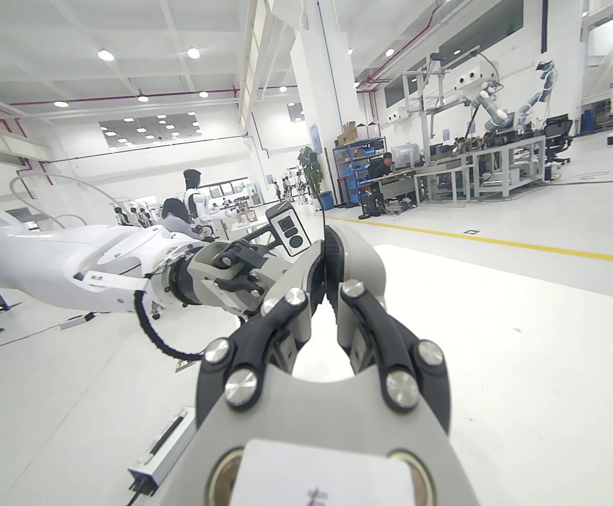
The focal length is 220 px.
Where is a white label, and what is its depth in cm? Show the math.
Position in the image: (275, 473)
Edge pixels: (239, 472), (410, 472)
Apparent size = 410 - 239 = 171 px
Physical size ≈ 3.6 cm
Distance = focal length * physical size / apparent size = 220 * 3.6 / 171 = 4.6 cm
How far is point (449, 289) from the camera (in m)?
0.483
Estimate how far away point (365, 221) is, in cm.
382.8
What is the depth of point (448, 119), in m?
5.395
